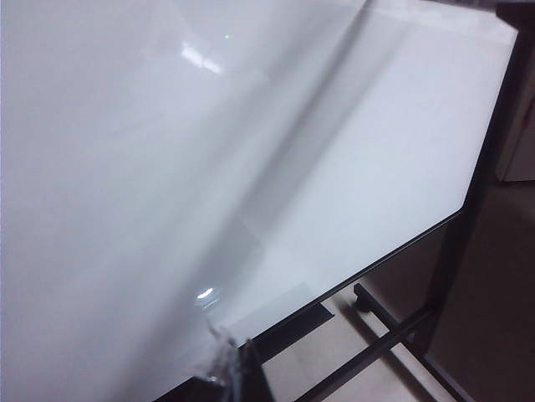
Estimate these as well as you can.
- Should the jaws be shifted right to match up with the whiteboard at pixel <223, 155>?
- No.
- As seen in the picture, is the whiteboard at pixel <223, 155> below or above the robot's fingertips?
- Above.
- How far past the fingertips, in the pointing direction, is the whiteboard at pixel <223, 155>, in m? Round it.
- 0.25 m.
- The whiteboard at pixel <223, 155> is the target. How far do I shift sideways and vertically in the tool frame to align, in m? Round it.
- Left: 0.04 m, down: 0.05 m.
